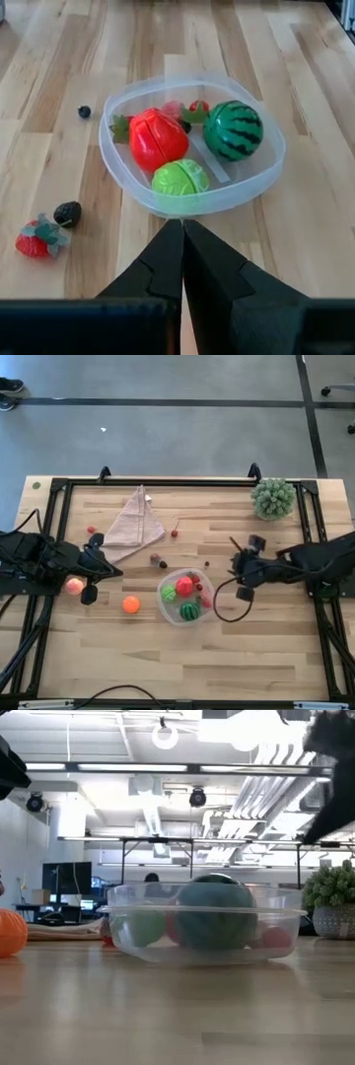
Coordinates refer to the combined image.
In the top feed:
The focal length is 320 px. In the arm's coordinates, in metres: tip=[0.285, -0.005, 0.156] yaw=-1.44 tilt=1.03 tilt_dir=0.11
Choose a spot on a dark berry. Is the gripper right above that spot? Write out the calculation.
Dark berry: at (67, 212)
Going straight down, the gripper lands at: (165, 347)
Offset right in the picture ≈ -0.091 m
Offset up in the picture ≈ 0.108 m
Picture right, in the arm's axes = (cos(yaw), sin(yaw)) = (cos(-1.44), sin(-1.44)) = (0.130, -0.991)
Picture up, in the arm's axes = (-sin(yaw), cos(yaw)) = (0.991, 0.130)
Move = offset right * picture right + offset up * picture up = -0.091 * (0.130, -0.991) + 0.108 * (0.991, 0.130) = (0.095, 0.104) m
Target = tip + move = (0.285, -0.005) + (0.095, 0.104) = (0.380, 0.099) m
Distance to move = sqrt(0.095^2 + 0.104^2) = 0.141 m
Lined up (within 0.02 m)? 0.141 >= 0.02, so no
